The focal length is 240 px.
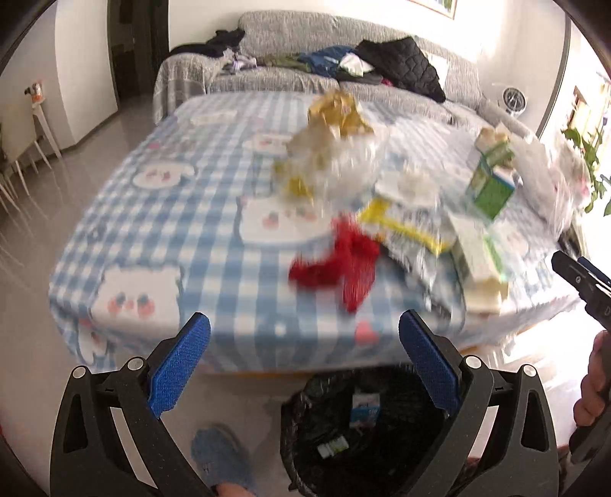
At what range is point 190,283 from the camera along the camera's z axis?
172 millimetres

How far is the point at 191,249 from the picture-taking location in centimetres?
19.2

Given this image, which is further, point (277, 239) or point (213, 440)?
point (213, 440)

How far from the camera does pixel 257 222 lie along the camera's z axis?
21.8 centimetres

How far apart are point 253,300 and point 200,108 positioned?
47.9 cm

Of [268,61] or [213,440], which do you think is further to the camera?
[268,61]

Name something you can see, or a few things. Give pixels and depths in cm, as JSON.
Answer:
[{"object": "small white bottle", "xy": [333, 447], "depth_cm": 39.6}, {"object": "blue milk carton", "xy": [364, 407], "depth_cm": 40.6}, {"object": "black-lined trash bin", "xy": [354, 432], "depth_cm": 41.4}]

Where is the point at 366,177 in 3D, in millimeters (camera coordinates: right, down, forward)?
(57, -66, 200)

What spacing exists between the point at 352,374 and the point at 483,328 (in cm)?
21.5

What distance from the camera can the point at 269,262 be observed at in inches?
7.56

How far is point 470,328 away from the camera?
177 mm

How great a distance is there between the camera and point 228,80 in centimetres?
83.7

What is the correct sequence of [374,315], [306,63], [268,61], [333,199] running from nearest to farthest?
[374,315] → [333,199] → [306,63] → [268,61]

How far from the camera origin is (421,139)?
0.415m

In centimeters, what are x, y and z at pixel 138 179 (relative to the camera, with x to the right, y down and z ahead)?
(-22.5, -9.8, 25.1)

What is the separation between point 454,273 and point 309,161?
19.2 cm

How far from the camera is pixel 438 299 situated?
7.20 inches

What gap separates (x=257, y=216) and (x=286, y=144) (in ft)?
0.485
